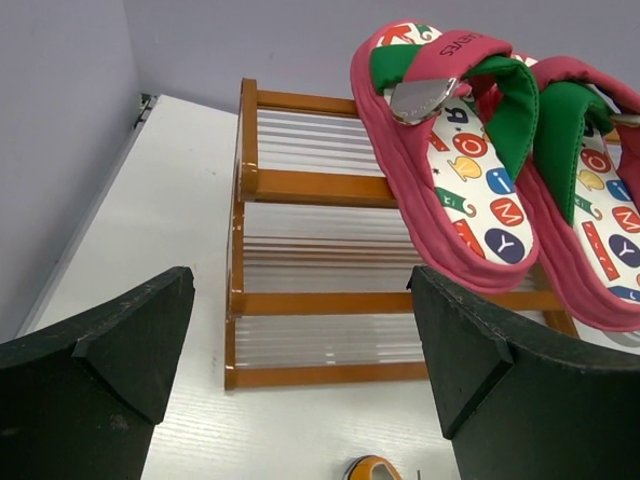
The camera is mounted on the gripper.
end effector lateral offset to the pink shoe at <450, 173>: right by 9.7 centimeters
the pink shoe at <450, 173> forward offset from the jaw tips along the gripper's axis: 13.0 centimeters
